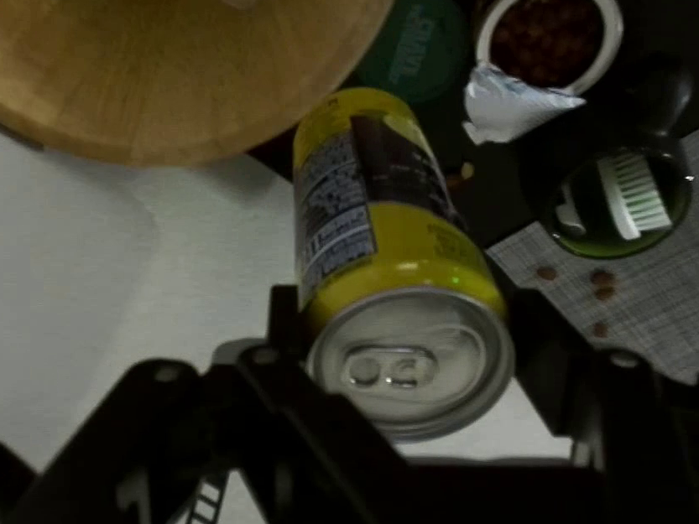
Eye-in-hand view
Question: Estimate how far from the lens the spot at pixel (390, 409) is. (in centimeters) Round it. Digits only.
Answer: 16

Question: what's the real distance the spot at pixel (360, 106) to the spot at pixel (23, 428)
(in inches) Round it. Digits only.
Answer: 23

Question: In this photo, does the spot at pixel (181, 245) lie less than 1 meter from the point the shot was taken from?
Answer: Yes.

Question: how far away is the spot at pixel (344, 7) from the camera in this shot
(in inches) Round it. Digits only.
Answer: 13

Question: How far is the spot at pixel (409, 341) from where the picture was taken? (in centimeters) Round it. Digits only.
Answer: 15

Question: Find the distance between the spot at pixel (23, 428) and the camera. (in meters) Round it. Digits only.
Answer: 0.62

